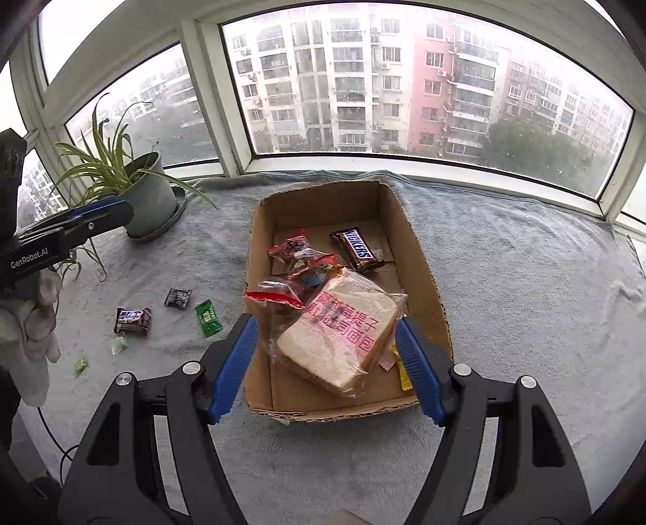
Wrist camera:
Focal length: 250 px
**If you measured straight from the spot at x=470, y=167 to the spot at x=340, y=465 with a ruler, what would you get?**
49.3 cm

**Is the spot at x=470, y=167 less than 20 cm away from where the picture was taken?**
No

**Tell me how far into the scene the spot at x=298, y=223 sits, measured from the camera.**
34.7 cm

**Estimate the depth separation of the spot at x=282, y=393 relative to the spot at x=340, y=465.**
4.7 cm

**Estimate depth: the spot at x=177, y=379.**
6.3 cm

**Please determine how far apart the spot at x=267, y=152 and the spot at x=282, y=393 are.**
42.1 cm

